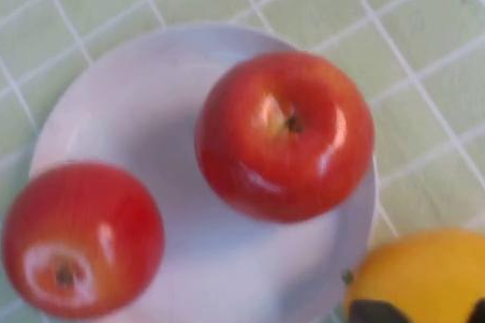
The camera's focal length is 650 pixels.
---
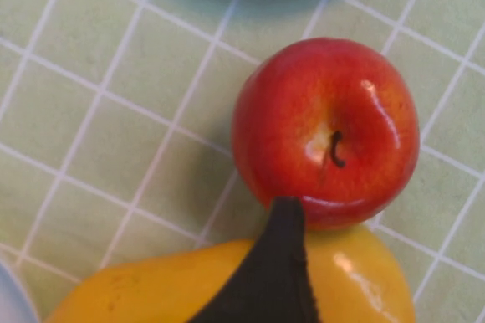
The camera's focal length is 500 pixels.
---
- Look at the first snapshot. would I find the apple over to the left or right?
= left
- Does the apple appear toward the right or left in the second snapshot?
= right
